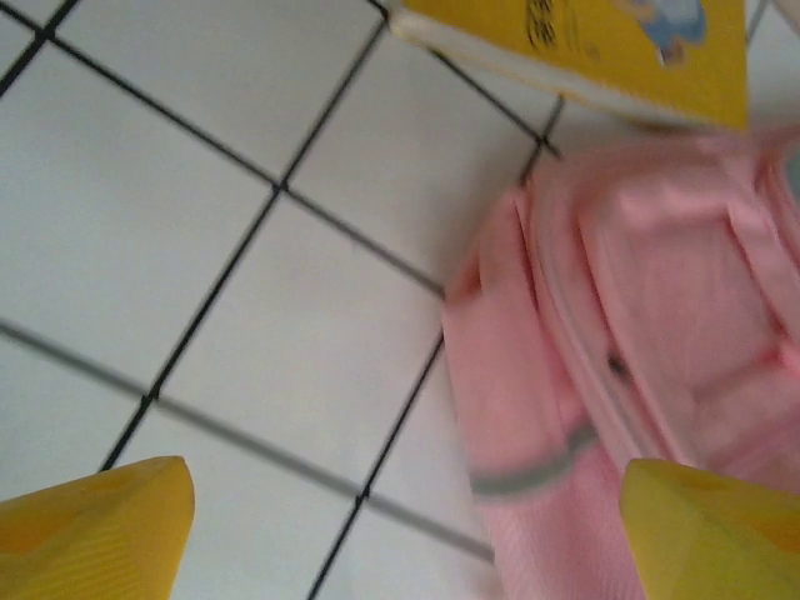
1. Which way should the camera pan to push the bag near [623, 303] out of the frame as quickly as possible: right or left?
left
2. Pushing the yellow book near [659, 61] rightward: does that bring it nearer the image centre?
no
